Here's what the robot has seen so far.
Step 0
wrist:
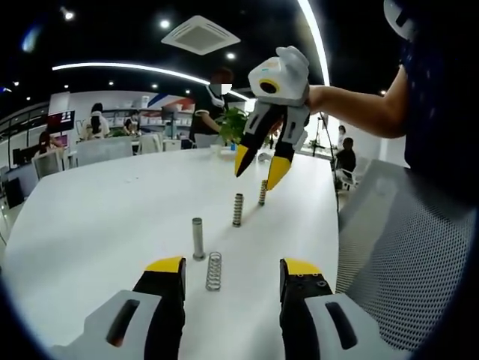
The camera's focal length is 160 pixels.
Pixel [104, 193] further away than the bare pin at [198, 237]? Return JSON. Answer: {"answer": true}
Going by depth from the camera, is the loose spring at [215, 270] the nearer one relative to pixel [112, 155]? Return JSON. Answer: {"answer": true}
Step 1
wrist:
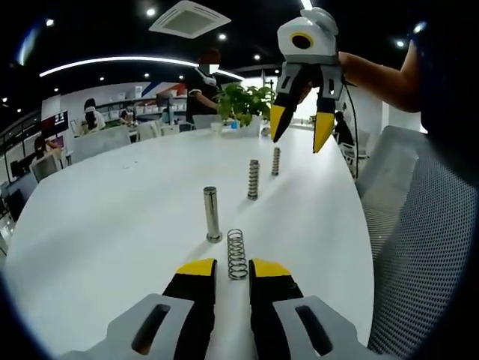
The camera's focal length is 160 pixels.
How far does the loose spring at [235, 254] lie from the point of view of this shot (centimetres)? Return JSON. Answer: {"answer_cm": 14.3}
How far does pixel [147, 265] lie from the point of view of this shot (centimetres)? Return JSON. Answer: {"answer_cm": 12.0}
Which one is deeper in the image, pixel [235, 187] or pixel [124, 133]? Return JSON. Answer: {"answer": "pixel [124, 133]"}
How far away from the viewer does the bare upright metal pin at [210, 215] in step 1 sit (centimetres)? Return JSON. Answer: {"answer_cm": 14.3}
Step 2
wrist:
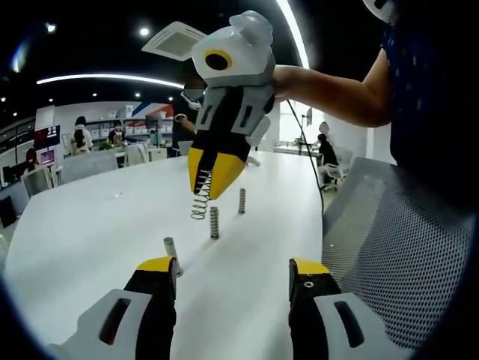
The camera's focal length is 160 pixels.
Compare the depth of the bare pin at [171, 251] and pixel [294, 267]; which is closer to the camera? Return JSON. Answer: {"answer": "pixel [294, 267]"}
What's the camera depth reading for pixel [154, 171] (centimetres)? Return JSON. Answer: {"answer_cm": 81.8}
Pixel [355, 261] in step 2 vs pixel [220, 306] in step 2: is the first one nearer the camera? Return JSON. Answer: {"answer": false}
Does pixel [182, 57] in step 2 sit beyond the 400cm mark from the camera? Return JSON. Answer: {"answer": false}
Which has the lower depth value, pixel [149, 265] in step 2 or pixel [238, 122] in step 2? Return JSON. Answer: {"answer": "pixel [149, 265] in step 2"}
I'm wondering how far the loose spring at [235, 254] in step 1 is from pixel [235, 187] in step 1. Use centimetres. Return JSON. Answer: {"answer_cm": 14.8}
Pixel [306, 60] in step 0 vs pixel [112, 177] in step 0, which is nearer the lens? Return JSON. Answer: {"answer": "pixel [306, 60] in step 0"}
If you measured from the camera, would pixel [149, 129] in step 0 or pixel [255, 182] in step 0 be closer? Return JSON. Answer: {"answer": "pixel [255, 182] in step 0"}
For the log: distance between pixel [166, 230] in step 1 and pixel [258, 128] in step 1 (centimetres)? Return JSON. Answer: {"answer_cm": 83.3}
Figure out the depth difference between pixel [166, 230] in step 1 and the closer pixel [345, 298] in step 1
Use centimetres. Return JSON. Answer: {"answer_cm": 8.6}
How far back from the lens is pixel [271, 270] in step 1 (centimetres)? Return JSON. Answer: {"answer_cm": 8.5}
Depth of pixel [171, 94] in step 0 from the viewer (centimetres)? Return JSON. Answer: {"answer_cm": 444.0}
